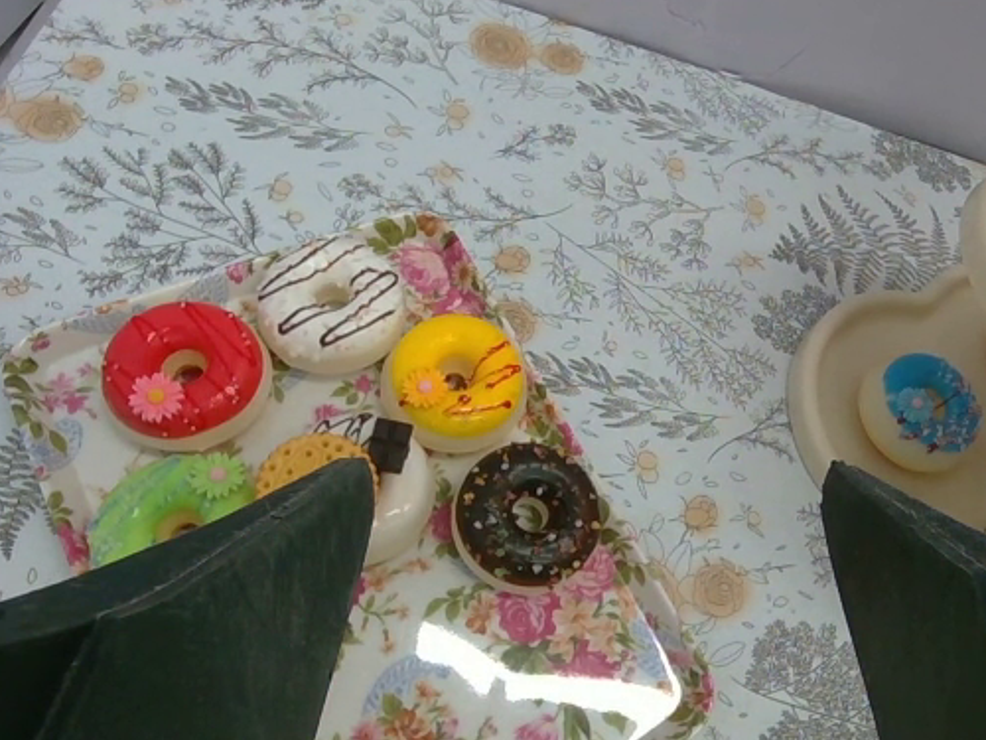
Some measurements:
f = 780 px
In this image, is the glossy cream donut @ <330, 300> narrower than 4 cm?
no
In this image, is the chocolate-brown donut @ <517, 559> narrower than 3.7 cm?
no
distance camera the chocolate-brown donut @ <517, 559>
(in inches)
around 13.2 in
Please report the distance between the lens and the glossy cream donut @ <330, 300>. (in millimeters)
around 362 mm
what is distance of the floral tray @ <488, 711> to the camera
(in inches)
around 13.1 in
